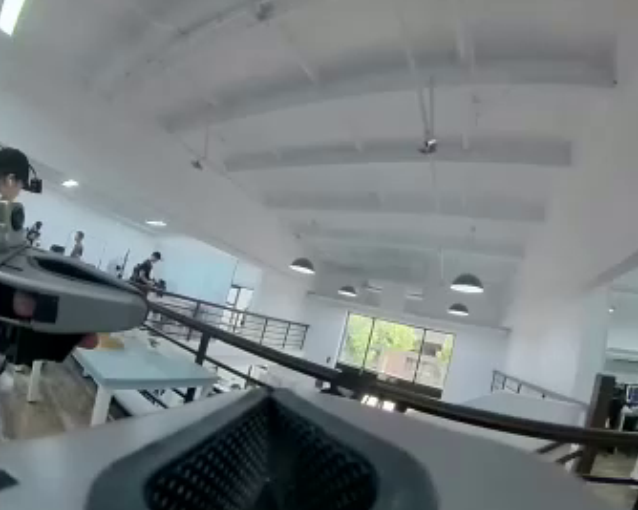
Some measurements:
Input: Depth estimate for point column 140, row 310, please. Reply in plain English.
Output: It's roughly 0.2m from the lens.
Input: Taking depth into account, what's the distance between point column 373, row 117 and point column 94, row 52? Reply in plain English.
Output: Just about 3.4m.
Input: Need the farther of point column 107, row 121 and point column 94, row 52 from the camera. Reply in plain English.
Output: Farther: point column 107, row 121
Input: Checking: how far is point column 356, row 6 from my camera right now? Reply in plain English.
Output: I'd estimate 1.9m.
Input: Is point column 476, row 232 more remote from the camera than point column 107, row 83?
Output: yes
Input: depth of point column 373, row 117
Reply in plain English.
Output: That's 3.3m.
